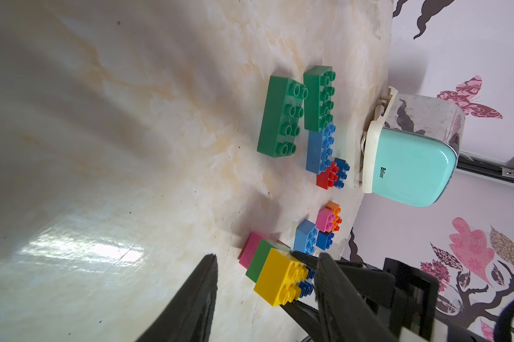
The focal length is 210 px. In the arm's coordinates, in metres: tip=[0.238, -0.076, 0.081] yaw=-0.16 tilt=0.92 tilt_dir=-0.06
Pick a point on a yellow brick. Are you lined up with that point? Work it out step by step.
Yellow brick: pixel (284, 271)
Where the gripper would land if lowered straight down: (179, 207)
Offset right in the picture: about 0.042 m
Offset up in the picture: about -0.055 m
Picture right, in the arm's axes = (cos(yaw), sin(yaw)) = (cos(-0.16), sin(-0.16)) = (0.987, -0.159)
Picture up, in the arm's axes = (-sin(yaw), cos(yaw)) = (0.159, 0.987)
Move = offset right * picture right + offset up * picture up = 0.042 * (0.987, -0.159) + (-0.055) * (0.159, 0.987) = (0.033, -0.061) m
Goal = tip + move = (0.238, -0.076) + (0.033, -0.061) = (0.271, -0.137) m
Distance to move = sqrt(0.033^2 + (-0.061)^2) = 0.069 m
Lined up (within 0.02 m)? 0.069 >= 0.02, so no
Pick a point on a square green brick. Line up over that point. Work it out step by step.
Square green brick: pixel (265, 245)
Where the gripper would land if lowered straight down: (179, 207)
Offset right in the picture: about 0.055 m
Offset up in the picture: about -0.059 m
Picture right, in the arm's axes = (cos(yaw), sin(yaw)) = (cos(-0.16), sin(-0.16)) = (0.987, -0.159)
Picture up, in the arm's axes = (-sin(yaw), cos(yaw)) = (0.159, 0.987)
Move = offset right * picture right + offset up * picture up = 0.055 * (0.987, -0.159) + (-0.059) * (0.159, 0.987) = (0.045, -0.067) m
Goal = tip + move = (0.238, -0.076) + (0.045, -0.067) = (0.283, -0.143) m
Distance to move = sqrt(0.045^2 + (-0.067)^2) = 0.081 m
Lined up to begin with (within 0.02 m)? 0.081 >= 0.02, so no
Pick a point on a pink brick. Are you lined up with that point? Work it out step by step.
Pink brick: pixel (247, 251)
Where the gripper would land if lowered straight down: (179, 207)
Offset right in the picture: about 0.057 m
Offset up in the picture: about -0.083 m
Picture right, in the arm's axes = (cos(yaw), sin(yaw)) = (cos(-0.16), sin(-0.16)) = (0.987, -0.159)
Picture up, in the arm's axes = (-sin(yaw), cos(yaw)) = (0.159, 0.987)
Move = offset right * picture right + offset up * picture up = 0.057 * (0.987, -0.159) + (-0.083) * (0.159, 0.987) = (0.043, -0.091) m
Goal = tip + move = (0.238, -0.076) + (0.043, -0.091) = (0.281, -0.167) m
Distance to move = sqrt(0.043^2 + (-0.091)^2) = 0.101 m
Lined up (within 0.02 m)? 0.101 >= 0.02, so no
